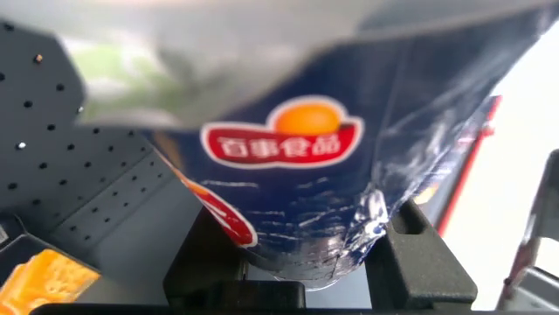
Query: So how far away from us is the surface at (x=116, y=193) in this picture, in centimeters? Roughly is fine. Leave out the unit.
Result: 32
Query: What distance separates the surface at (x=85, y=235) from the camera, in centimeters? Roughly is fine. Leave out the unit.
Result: 31
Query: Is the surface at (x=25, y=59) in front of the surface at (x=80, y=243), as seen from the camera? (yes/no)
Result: Yes.
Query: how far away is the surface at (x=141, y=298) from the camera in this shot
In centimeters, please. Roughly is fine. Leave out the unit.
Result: 28
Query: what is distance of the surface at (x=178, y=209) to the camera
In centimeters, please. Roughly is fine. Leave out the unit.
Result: 34
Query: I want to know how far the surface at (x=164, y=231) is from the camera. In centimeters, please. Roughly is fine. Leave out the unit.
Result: 32
